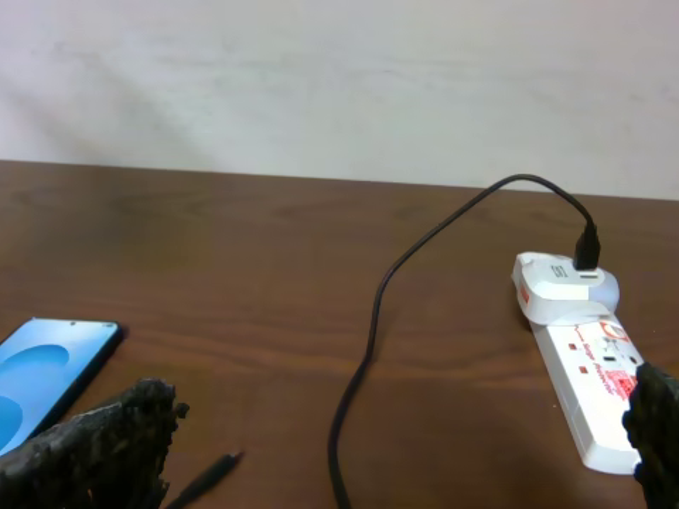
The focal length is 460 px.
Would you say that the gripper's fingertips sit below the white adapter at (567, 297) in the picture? yes
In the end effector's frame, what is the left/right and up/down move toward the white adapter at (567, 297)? 13.1 centimetres right, 10.0 centimetres down
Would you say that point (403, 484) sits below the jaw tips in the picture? yes
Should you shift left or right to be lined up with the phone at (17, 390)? left
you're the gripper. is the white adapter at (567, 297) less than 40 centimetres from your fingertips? yes
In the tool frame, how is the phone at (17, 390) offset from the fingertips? 22.9 centimetres left, 12.2 centimetres down, 14.5 centimetres forward
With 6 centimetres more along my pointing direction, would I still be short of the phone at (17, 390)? yes
